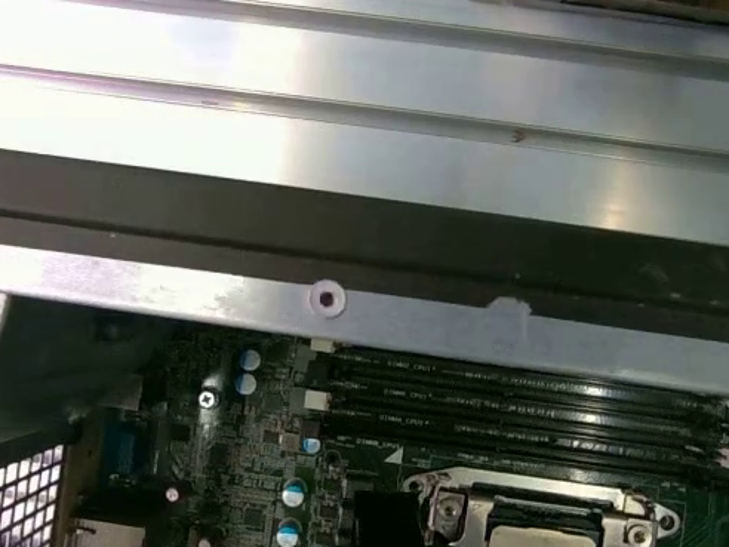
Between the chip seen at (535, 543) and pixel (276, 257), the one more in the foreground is pixel (276, 257).
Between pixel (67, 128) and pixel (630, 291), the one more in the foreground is pixel (630, 291).
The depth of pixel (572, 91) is 261 mm.
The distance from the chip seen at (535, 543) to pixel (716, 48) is 221 mm.
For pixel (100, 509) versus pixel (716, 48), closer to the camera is pixel (100, 509).
